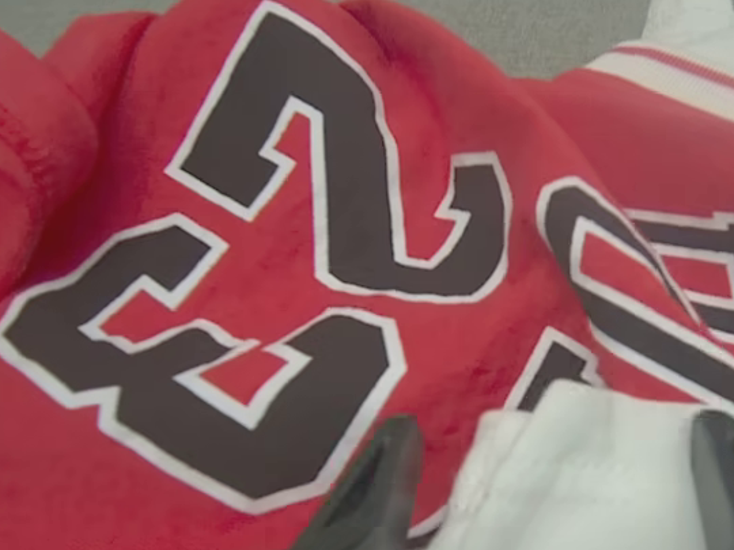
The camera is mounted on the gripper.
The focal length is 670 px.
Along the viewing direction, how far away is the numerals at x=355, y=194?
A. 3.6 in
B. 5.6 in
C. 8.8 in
B
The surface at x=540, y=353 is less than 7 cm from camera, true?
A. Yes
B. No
B
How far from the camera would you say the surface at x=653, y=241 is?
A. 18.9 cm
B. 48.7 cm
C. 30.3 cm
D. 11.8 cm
D
